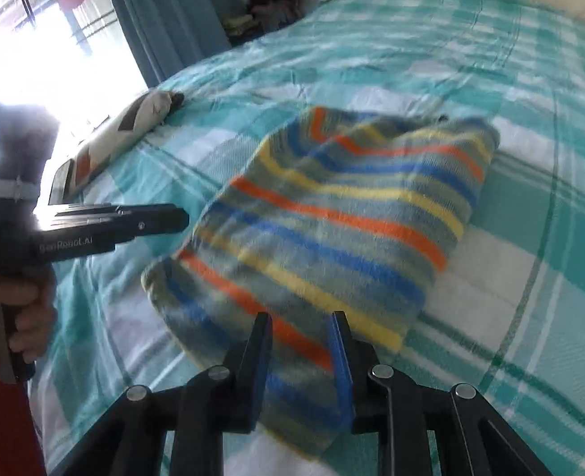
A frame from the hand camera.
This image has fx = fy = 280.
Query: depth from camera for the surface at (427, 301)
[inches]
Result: Looks like 4.9 inches.
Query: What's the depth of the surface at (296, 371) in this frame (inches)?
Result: The camera is 4.2 inches from the surface at (296, 371).
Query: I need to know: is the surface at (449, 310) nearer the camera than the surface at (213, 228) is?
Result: Yes.
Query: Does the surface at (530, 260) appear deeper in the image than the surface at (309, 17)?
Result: No.
